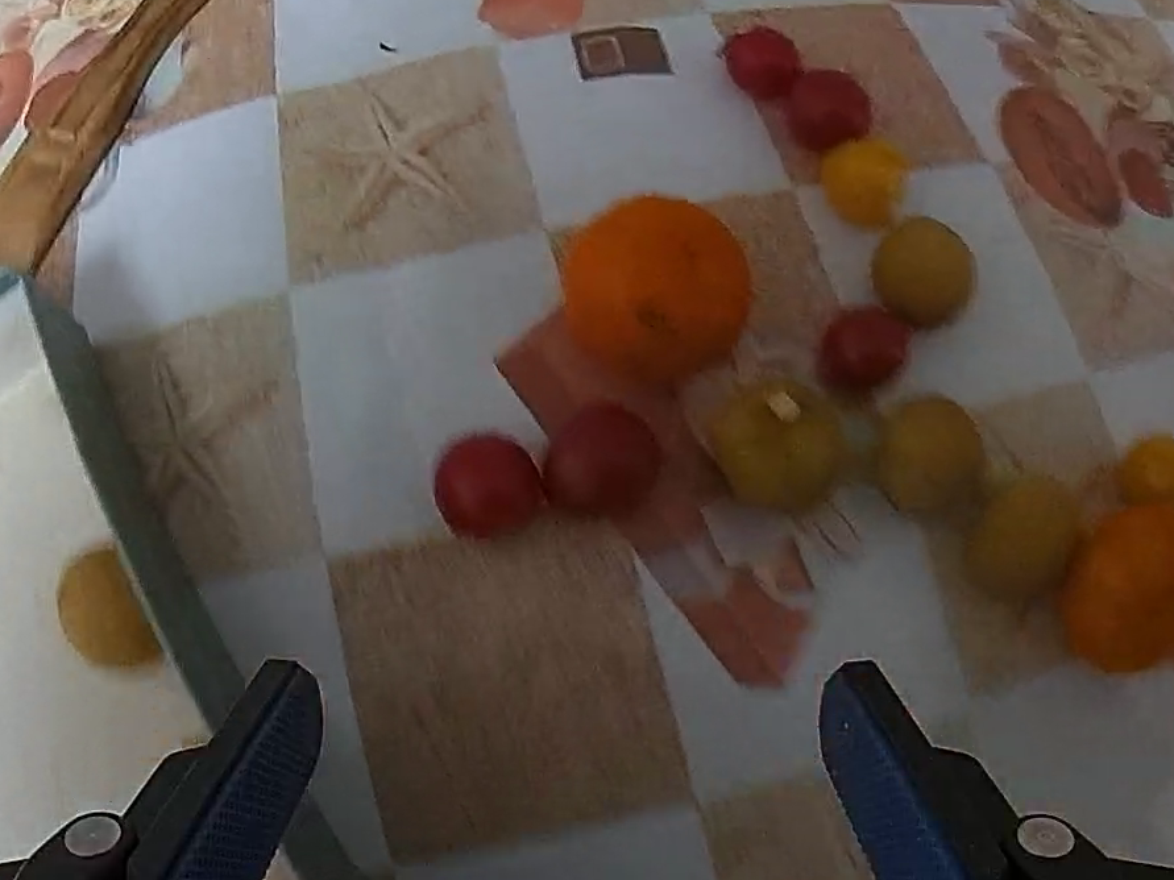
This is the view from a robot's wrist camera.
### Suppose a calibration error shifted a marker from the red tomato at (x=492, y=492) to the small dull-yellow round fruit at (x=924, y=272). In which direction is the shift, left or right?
Right

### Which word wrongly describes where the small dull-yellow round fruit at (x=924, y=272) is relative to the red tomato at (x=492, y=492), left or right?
Left

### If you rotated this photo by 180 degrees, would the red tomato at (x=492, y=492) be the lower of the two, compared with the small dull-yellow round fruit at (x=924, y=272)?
No

